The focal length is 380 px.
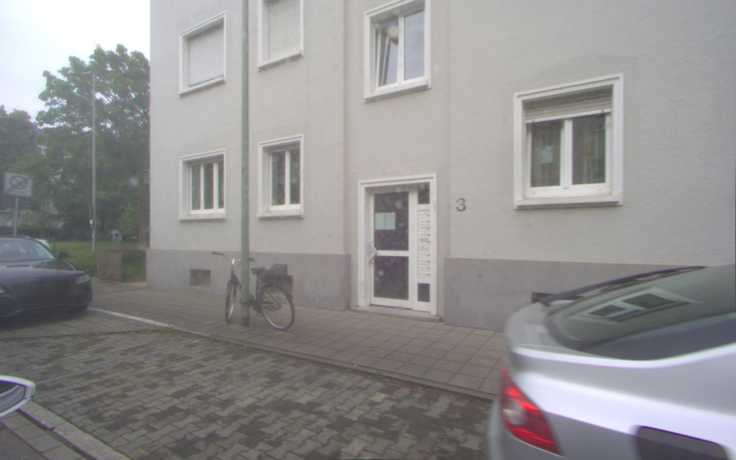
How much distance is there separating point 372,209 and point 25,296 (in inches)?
224

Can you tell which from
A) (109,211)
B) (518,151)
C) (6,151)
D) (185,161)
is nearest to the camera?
(518,151)

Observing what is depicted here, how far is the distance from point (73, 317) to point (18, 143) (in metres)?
39.3

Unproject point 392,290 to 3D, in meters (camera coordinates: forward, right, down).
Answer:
(6.81, 0.43, 0.93)

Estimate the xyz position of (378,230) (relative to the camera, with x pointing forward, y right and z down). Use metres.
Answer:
(7.06, 0.19, -0.11)

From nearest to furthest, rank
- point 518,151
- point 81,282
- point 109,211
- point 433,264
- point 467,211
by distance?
point 518,151, point 467,211, point 433,264, point 81,282, point 109,211

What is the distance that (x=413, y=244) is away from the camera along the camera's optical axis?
6.64 m

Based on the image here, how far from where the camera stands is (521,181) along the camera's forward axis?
5424 mm

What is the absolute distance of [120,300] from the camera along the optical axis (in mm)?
8252

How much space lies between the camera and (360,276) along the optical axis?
6953 mm

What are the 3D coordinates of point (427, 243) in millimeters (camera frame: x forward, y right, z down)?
(6479, 1011, 102)

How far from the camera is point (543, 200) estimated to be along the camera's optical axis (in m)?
5.26

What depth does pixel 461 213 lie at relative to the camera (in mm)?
5873

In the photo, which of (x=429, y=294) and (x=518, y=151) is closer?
(x=518, y=151)

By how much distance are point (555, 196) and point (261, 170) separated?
5813 mm

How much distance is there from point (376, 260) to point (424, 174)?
1.81m

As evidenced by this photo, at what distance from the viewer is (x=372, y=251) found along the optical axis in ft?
23.3

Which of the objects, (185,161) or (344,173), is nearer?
(344,173)

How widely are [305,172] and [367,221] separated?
5.33 ft

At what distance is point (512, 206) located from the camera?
5467mm

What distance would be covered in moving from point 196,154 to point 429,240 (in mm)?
6427

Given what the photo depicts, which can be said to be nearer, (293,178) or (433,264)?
(433,264)

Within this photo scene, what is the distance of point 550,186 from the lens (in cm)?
555
